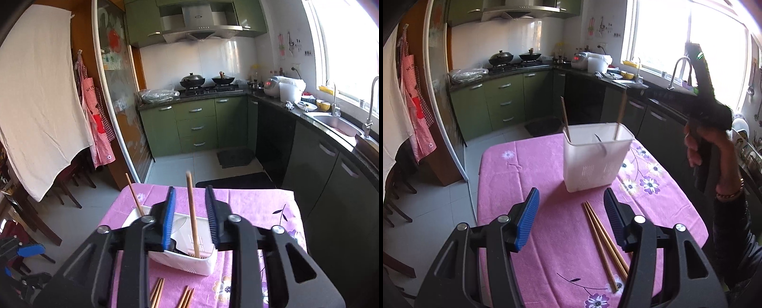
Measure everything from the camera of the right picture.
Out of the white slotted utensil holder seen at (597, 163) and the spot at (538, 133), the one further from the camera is the spot at (538, 133).
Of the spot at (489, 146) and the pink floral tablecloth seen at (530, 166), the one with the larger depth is the spot at (489, 146).
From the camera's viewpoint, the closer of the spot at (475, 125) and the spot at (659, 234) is the spot at (659, 234).
